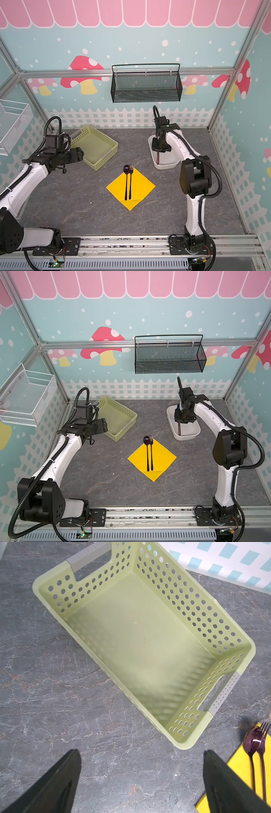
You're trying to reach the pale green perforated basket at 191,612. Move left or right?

Right.

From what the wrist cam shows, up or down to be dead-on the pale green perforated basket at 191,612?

Up.

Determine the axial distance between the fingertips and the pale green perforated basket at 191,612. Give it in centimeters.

25.5 cm.

